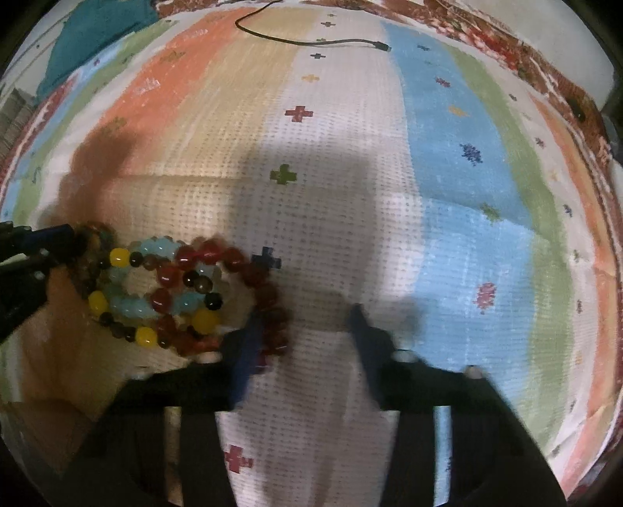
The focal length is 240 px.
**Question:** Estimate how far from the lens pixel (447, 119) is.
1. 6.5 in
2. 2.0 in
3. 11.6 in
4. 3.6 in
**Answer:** 1.

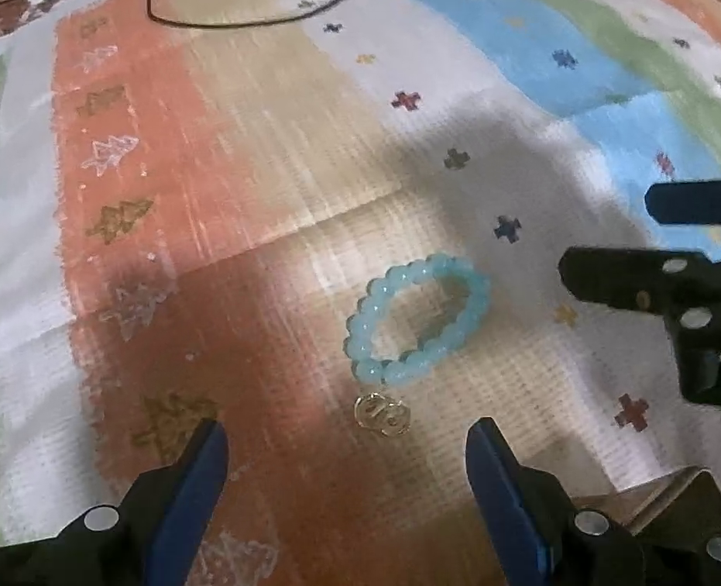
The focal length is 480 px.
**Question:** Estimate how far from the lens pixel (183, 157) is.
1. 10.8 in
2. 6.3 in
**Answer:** 1.

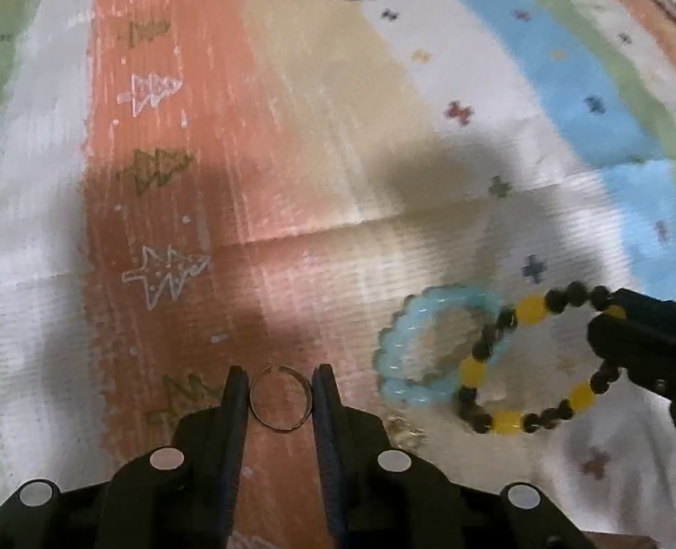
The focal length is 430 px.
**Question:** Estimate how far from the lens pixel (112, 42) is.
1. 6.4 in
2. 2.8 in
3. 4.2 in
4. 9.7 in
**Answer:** 4.

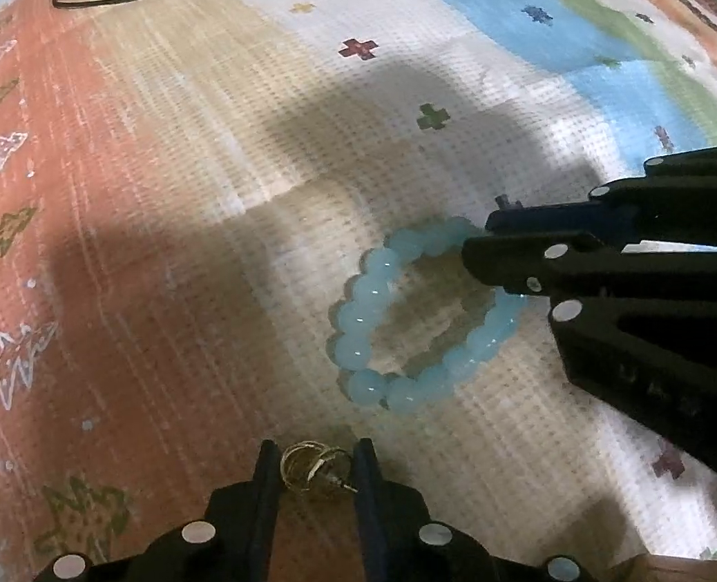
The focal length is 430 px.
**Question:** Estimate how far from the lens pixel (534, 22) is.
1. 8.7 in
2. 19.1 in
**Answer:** 1.

